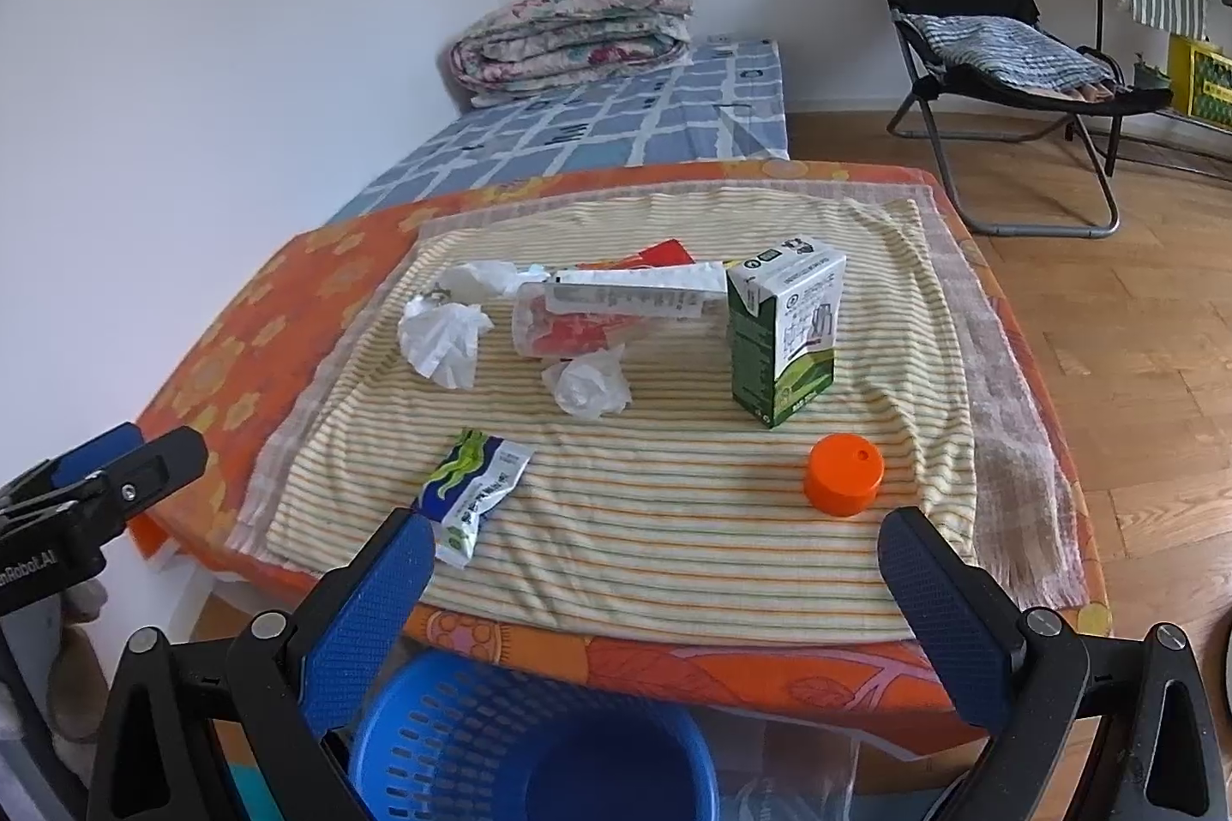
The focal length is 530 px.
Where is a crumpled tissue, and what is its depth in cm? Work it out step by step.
Pixel: (587, 386)
Opposite edges: (553, 398), (624, 377)
Span in pixels = √((624 − 553)² + (398 − 377)²) = 74 px
True span ≈ 5.1 cm
Distance = focal length × true span / span in pixels = 530 × 5.1 / 74 = 36.5 cm
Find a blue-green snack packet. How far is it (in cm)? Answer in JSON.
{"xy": [473, 492], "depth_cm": 31.5}
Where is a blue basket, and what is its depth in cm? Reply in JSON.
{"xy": [531, 775], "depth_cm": 41.0}
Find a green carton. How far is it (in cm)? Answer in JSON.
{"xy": [784, 333], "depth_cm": 28.9}
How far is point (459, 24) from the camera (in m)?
1.395
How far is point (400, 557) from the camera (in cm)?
9.4
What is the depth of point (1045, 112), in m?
1.409
